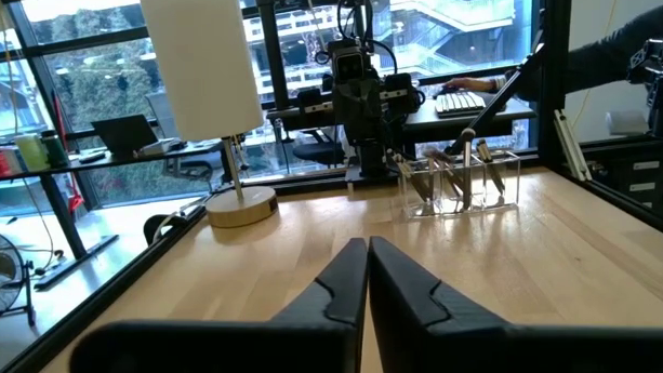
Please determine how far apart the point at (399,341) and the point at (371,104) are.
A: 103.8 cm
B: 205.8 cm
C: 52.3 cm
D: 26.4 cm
C: 52.3 cm
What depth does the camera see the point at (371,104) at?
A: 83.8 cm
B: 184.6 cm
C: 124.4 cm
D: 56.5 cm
D: 56.5 cm
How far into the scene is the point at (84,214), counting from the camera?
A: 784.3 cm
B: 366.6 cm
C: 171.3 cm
B: 366.6 cm
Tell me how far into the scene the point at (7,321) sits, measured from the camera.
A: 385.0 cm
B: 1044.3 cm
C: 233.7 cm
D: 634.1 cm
C: 233.7 cm
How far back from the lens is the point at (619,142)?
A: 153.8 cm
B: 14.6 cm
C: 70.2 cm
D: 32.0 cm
C: 70.2 cm
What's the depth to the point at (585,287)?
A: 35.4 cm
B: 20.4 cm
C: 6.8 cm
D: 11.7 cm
A: 35.4 cm
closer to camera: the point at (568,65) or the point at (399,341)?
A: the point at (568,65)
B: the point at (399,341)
B: the point at (399,341)
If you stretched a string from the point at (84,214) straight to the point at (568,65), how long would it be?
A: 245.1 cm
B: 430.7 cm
B: 430.7 cm
